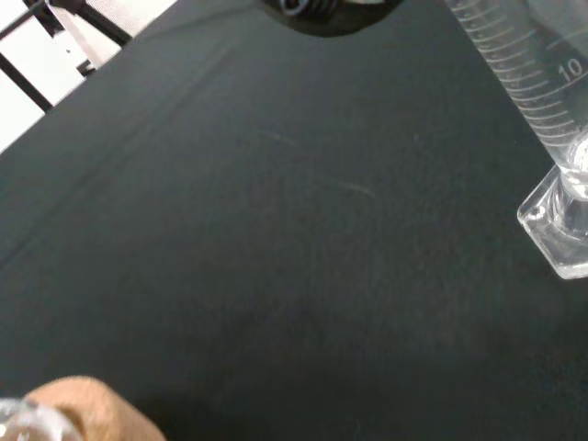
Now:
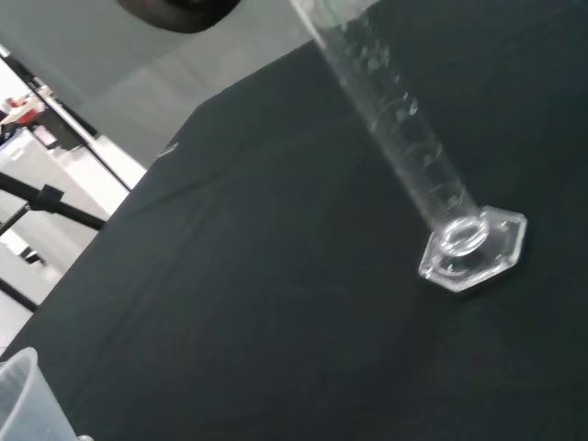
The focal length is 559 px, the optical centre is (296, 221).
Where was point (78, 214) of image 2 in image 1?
[104, 24]
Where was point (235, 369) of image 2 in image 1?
[199, 260]
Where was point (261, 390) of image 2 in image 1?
[218, 300]
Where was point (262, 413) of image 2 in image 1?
[208, 332]
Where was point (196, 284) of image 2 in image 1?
[194, 136]
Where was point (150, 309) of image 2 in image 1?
[137, 153]
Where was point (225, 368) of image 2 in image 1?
[188, 255]
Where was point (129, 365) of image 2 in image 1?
[92, 214]
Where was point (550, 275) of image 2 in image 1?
out of view
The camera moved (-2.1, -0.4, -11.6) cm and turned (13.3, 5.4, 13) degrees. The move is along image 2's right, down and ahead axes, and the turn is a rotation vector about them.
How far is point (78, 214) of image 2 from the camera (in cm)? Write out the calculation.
Same point in image 1: (104, 24)
Lens distortion: small
Corrected for the turn = (104, 24) rotated by (-13.3, -5.4, -13) degrees = (28, 208)
Shift in x = 28 − 78 = -50 px
Pixels from centre = 28 − 296 = -268 px
Depth = (focal length × move right − pixels from centre × move ahead) / shift = (559 × (-2.1) − (-268) × (-11.6)) / (-50) = (-1173.9 − 3108.8) / (-50) = -4282.7 / (-50) = 85.7 cm
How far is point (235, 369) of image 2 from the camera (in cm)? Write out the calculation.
Same point in image 1: (199, 260)
Lens distortion: small
Corrected for the turn = (199, 260) rotated by (-13.3, -5.4, -13) degrees = (165, 425)
Shift in x = 165 − 235 = -70 px
Pixels from centre = 165 − 296 = -131 px
Depth = (focal length × move right − pixels from centre × move ahead) / shift = (559 × (-2.1) − (-131) × (-11.6)) / (-70) = (-1173.9 − 1519.6) / (-70) = -2693.5 / (-70) = 38.5 cm
